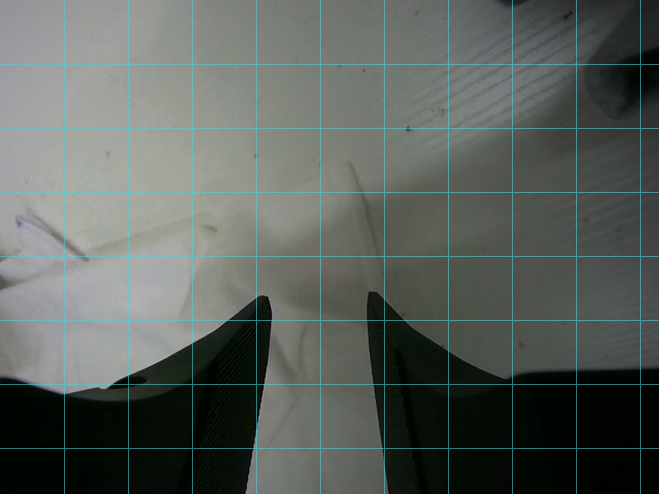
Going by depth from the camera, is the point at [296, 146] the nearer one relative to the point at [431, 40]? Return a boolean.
False
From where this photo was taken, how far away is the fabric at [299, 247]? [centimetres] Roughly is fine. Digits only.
19
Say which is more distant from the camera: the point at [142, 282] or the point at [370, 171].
point at [142, 282]
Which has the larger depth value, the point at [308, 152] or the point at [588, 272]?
point at [308, 152]
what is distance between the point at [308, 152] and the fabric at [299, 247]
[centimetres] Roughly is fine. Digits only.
4
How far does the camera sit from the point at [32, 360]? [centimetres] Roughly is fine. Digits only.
29
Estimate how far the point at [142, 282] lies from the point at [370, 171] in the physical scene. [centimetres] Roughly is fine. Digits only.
15
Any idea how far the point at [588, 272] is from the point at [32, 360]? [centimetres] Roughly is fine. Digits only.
35
